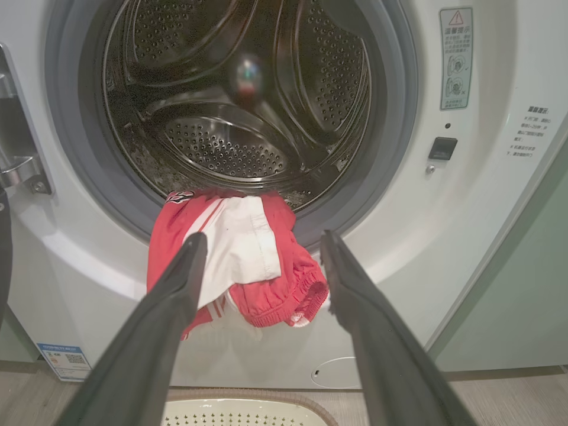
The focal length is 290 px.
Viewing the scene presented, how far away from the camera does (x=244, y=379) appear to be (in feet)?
1.652

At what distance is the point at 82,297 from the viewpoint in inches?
14.45

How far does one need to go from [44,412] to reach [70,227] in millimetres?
410

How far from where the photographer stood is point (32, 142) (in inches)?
10.18

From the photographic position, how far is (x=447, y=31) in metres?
0.232

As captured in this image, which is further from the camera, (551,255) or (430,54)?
(551,255)

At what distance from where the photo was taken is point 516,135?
26.9 centimetres

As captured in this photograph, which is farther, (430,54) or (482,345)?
(482,345)

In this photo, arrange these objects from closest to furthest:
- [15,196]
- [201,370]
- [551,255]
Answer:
[15,196], [551,255], [201,370]

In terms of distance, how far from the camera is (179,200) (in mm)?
369

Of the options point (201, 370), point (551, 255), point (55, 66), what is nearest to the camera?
point (55, 66)

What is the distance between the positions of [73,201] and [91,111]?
0.101 m

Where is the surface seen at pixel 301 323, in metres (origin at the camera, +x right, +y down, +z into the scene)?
(0.019, 0.128, 0.343)

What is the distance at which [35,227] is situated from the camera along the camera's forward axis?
0.308 metres

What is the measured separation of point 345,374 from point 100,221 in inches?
17.82

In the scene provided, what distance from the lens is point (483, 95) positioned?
10.30 inches

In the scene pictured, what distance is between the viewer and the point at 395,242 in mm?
357

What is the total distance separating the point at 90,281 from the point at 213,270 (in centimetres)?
17.3

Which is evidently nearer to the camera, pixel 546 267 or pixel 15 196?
pixel 15 196

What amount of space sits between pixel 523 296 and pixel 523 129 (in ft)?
0.911

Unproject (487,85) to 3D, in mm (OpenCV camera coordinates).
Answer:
(177, -111, 255)

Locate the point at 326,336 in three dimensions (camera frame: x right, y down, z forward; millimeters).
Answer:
(62, 183, 439)

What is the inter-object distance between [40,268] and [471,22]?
50.5 centimetres
